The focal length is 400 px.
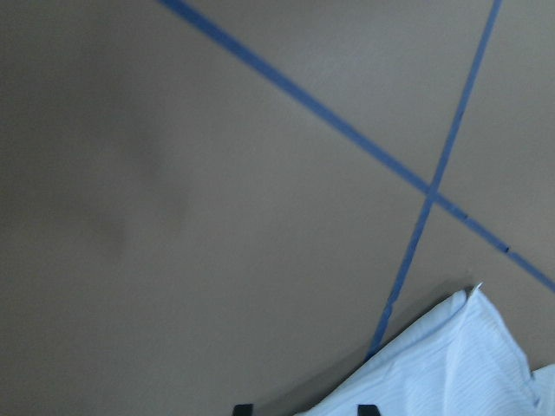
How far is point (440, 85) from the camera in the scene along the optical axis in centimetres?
32.0

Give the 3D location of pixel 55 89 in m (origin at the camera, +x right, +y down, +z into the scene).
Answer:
(-0.107, -0.058, 0.194)

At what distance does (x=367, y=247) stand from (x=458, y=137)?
0.13 m

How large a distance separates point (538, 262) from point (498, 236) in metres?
0.07

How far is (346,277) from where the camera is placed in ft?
0.95

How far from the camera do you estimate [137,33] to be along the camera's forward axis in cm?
21.0

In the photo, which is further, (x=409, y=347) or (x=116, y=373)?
(x=409, y=347)

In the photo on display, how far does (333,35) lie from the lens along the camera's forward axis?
270mm

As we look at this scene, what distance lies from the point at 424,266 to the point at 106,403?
0.24 metres

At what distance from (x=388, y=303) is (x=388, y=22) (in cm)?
20.9

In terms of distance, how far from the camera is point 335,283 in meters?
0.28

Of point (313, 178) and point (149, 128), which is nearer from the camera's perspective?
point (149, 128)

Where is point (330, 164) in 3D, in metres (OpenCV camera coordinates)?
(0.036, -0.031, 0.273)

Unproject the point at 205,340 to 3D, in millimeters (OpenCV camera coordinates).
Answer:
(-43, 77, 240)

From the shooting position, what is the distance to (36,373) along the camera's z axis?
0.650 ft

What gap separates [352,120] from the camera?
0.28 m

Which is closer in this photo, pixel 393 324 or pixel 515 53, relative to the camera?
pixel 393 324

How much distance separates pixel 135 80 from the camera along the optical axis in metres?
0.21

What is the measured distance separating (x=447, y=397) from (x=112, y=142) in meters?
0.33

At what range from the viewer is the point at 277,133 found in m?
0.25

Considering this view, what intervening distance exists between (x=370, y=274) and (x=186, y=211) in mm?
147

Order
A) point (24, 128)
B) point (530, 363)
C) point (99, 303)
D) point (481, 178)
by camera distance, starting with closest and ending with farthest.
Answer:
point (24, 128)
point (99, 303)
point (481, 178)
point (530, 363)

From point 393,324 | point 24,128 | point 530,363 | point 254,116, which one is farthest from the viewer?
point 530,363
